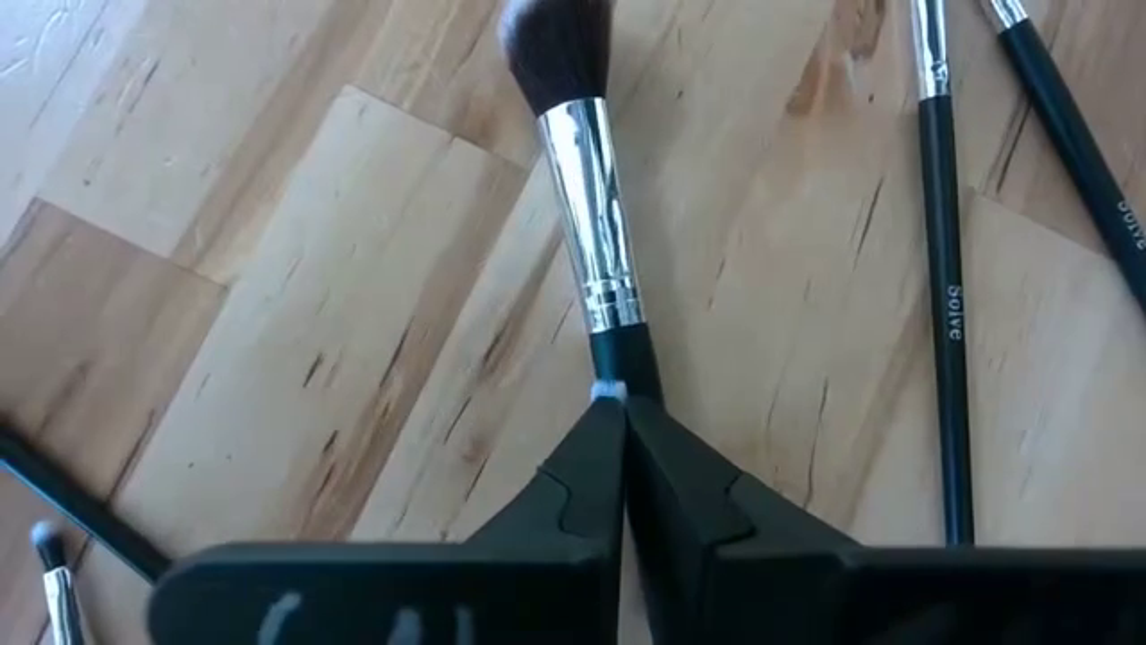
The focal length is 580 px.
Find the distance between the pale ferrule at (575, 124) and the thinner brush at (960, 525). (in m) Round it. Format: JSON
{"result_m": 0.10}
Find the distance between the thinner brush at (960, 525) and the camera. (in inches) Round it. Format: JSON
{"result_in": 4}
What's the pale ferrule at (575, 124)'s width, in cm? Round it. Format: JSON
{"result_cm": 1}
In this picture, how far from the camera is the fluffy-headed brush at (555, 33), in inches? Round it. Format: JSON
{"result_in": 4}
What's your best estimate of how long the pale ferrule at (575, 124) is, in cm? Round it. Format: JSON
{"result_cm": 4}
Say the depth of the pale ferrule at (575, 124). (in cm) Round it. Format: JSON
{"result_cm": 11}
